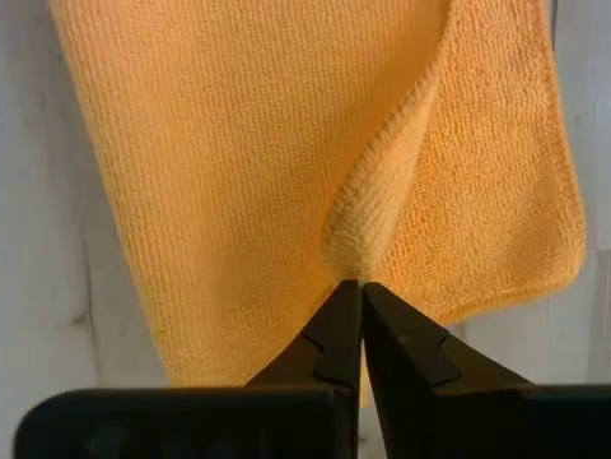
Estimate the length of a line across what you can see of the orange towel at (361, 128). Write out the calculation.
True span ≈ 16.0 cm
Endpoints: (111, 202), (553, 72)
Span in pixels = √((553 − 111)² + (202 − 72)²) = 461 px
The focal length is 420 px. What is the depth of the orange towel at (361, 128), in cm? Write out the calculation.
Distance from the camera = focal length × true span / span in pixels = 420 × 16.0 / 461 = 14.6 cm
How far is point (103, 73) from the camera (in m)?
0.123
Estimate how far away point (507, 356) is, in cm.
17.6
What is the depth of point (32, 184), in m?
0.141
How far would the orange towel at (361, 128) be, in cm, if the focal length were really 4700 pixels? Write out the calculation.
Distance from the camera = focal length × true span / span in pixels = 4700 × 16.0 / 461 = 163.1 cm
